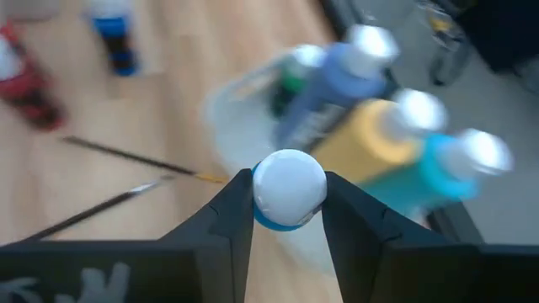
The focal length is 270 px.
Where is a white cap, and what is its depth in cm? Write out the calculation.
Location: (289, 178)
Edges: (265, 217), (310, 157)
Size in pixels = √((310 − 265)² + (217 − 157)²) = 75 px
Real size ≈ 2.6 cm
Depth = focal length × real size / size in pixels = 270 × 2.6 / 75 = 9.4 cm
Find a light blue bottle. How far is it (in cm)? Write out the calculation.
Location: (436, 182)
Edges: (423, 153), (457, 201)
Size in pixels = √((457 − 423)² + (201 − 153)²) = 59 px
Real size ≈ 3.9 cm
Depth = focal length × real size / size in pixels = 270 × 3.9 / 59 = 17.8 cm
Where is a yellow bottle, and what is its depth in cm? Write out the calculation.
Location: (375, 143)
Edges: (355, 109), (409, 162)
Size in pixels = √((409 − 355)² + (162 − 109)²) = 76 px
Real size ≈ 4.9 cm
Depth = focal length × real size / size in pixels = 270 × 4.9 / 76 = 17.4 cm
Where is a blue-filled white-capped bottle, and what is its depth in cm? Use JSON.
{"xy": [109, 12], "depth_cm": 23.2}
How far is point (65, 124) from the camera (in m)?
0.27
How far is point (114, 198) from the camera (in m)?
0.26
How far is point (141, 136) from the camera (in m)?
0.28
